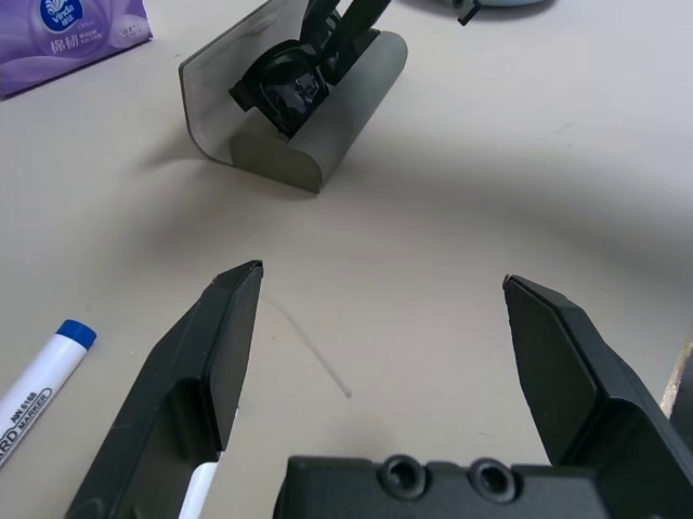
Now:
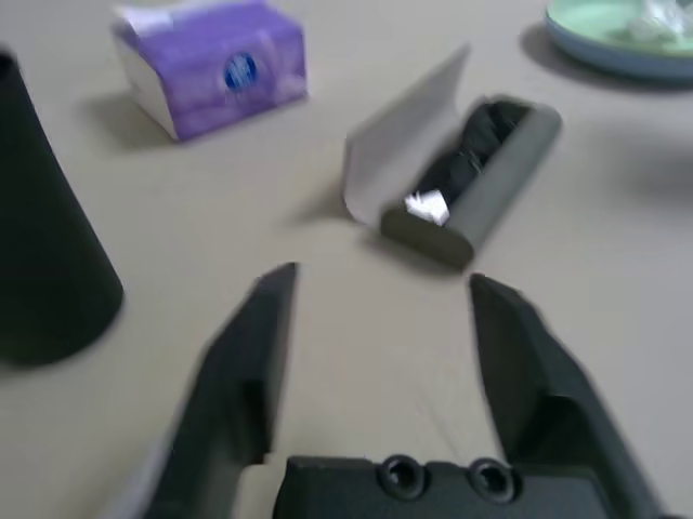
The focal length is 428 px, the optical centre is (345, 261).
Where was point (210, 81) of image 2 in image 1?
[25, 23]
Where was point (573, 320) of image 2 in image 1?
[419, 224]
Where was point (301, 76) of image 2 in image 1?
[141, 16]
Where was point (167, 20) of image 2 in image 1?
out of view
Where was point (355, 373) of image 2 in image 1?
hidden
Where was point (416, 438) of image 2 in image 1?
[274, 348]
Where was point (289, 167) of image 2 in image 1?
[137, 113]
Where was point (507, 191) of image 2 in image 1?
[353, 113]
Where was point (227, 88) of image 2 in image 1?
[50, 31]
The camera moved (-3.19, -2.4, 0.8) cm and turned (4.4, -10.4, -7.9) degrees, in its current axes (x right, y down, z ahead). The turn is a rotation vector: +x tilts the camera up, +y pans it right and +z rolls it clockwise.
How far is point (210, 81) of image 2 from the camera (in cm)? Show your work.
In image 1: (25, 23)
Lens distortion: small
Corrected for the turn = (25, 23) rotated by (-4.4, 10.4, 7.9) degrees = (169, 54)
Shift in x = 169 - 210 = -41 px
Pixels from centre = 169 - 345 = -176 px
Depth = (focal length * move right - pixels from centre * move ahead) / shift = (428 * (-3.19) - (-176) * 0.8) / (-41) = (-1365.32 - (-140.8)) / (-41) = -1224.52 / (-41) = 29.9 cm
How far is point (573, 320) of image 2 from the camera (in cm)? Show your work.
In image 1: (419, 224)
Lens distortion: small
Corrected for the turn = (419, 224) rotated by (-4.4, 10.4, 7.9) degrees = (504, 272)
Shift in x = 504 - 573 = -69 px
Pixels from centre = 504 - 345 = 159 px
Depth = (focal length * move right - pixels from centre * move ahead) / shift = (428 * (-3.19) - 159 * 0.8) / (-69) = (-1365.32 - 127.2) / (-69) = -1492.52 / (-69) = 21.6 cm
